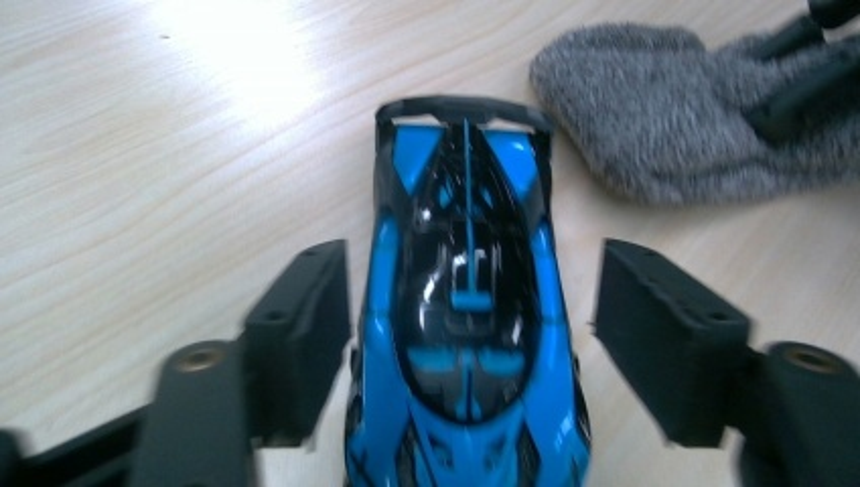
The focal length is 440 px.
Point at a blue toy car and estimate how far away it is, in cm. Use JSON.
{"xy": [467, 416], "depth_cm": 11.9}
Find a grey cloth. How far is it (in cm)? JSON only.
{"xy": [650, 96], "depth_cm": 18.5}
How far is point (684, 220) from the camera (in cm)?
19.2
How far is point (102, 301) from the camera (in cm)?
15.3
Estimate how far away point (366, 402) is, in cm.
11.8
